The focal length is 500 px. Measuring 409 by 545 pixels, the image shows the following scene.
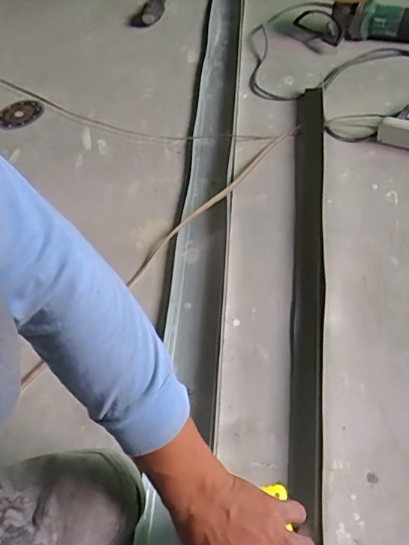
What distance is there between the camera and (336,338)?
63.5cm

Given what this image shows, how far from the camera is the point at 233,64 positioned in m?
1.121

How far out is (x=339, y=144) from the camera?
0.890 m

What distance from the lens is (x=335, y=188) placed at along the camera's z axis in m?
0.828

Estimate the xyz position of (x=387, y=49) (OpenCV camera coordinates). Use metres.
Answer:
(0.406, -0.494, 1.112)

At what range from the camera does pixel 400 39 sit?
1.116 meters

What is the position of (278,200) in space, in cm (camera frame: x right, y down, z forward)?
(11.9, -11.5, 80.0)

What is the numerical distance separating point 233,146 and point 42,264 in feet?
2.095

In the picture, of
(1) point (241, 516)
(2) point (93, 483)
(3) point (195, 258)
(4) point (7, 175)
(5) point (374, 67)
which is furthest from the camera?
(5) point (374, 67)

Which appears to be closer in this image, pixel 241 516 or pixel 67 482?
pixel 241 516

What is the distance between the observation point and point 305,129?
916mm

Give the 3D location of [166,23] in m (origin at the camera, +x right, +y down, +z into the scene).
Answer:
(-0.095, -0.622, 1.283)

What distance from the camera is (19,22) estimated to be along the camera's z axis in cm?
145.0

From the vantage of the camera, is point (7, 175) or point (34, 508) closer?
point (7, 175)

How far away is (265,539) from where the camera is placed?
1.421ft

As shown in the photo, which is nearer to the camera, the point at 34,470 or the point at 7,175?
the point at 7,175

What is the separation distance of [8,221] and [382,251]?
0.582m

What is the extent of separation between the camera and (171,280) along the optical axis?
0.752 meters

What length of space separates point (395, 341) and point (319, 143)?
0.407m

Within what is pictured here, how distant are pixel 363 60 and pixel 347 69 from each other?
2.58 inches

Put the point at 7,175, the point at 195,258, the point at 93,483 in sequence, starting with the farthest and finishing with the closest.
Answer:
the point at 195,258
the point at 93,483
the point at 7,175

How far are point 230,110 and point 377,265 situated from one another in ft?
1.543

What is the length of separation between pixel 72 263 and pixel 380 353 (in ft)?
1.392
